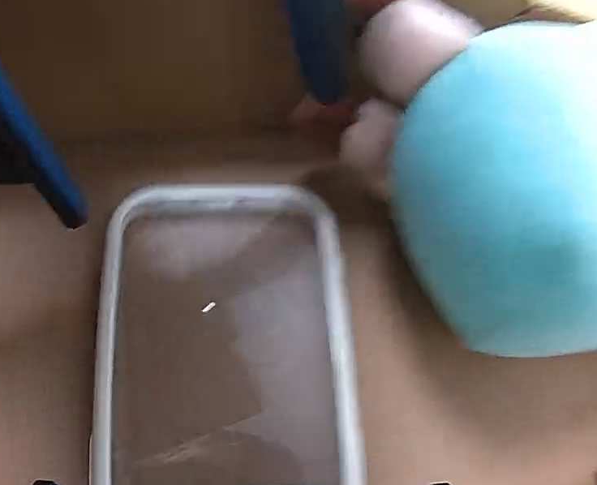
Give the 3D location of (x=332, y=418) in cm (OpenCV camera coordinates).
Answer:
(1.2, 5.6, 15.2)

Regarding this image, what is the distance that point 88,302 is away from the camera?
0.167 meters

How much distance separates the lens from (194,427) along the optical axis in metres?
0.145

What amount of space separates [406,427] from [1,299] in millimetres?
154

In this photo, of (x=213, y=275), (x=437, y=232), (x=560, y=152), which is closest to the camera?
(x=560, y=152)

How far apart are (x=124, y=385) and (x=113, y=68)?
0.117m

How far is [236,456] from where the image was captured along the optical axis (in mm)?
143

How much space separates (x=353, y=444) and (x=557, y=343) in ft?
0.241

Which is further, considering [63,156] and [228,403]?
[63,156]

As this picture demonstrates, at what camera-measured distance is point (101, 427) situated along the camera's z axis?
139 millimetres

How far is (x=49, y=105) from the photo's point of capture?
183 mm

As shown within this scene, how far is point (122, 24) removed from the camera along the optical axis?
0.157m

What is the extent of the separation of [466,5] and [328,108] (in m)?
0.071

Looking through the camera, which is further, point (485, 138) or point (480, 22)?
point (480, 22)

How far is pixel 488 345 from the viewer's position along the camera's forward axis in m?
0.155

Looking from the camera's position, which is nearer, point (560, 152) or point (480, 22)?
point (560, 152)

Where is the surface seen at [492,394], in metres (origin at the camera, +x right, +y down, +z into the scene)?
(0.071, 0.051, 0.164)

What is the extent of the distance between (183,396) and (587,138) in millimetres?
143

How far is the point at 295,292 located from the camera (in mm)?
173

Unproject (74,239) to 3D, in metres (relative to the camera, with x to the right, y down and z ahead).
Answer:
(-0.085, -0.004, 0.179)

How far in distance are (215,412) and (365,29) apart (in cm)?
13.5

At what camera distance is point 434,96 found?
0.475ft

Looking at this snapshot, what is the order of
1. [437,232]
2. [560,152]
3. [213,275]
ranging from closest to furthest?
[560,152] → [437,232] → [213,275]
